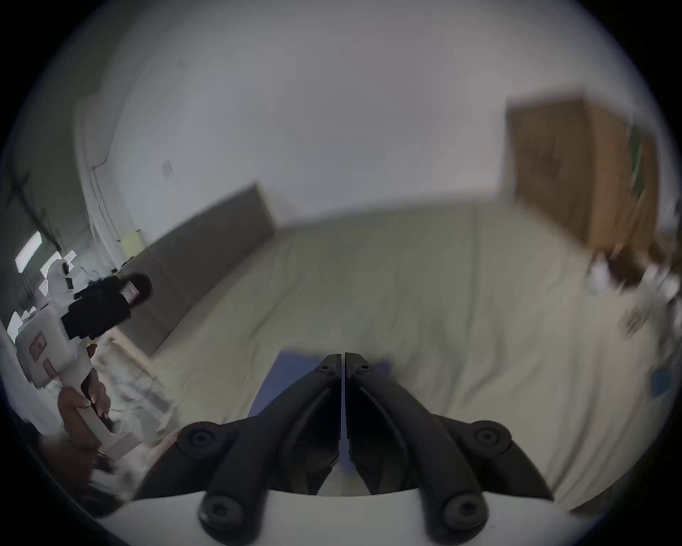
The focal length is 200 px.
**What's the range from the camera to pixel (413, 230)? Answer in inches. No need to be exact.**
Depth: 25 inches.

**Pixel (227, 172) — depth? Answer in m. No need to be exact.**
About 1.24 meters.

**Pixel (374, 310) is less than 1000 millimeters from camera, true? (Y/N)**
Y

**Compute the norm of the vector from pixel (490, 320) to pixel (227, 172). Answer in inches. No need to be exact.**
Around 67 inches.

